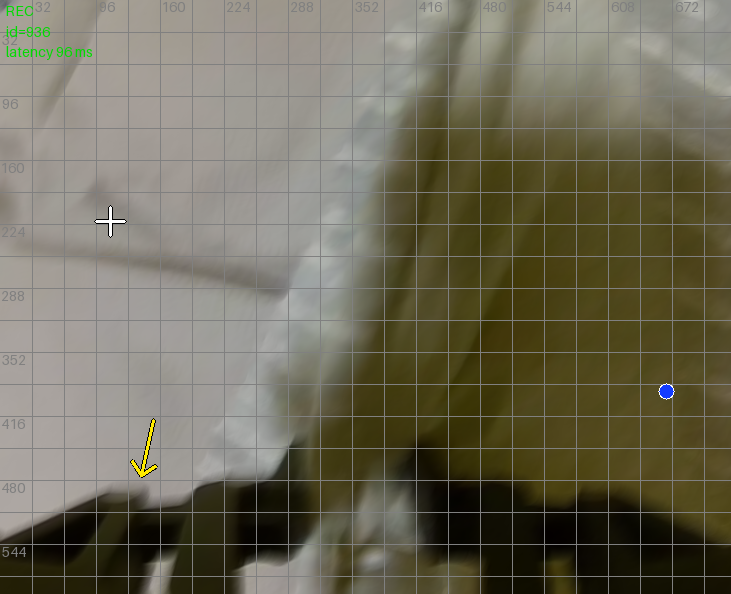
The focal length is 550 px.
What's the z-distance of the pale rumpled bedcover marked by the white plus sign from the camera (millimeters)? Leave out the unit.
199
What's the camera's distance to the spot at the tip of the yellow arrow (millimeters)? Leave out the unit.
185
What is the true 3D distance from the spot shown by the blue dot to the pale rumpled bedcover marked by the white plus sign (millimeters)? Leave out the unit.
200
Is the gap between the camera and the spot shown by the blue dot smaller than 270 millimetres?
yes
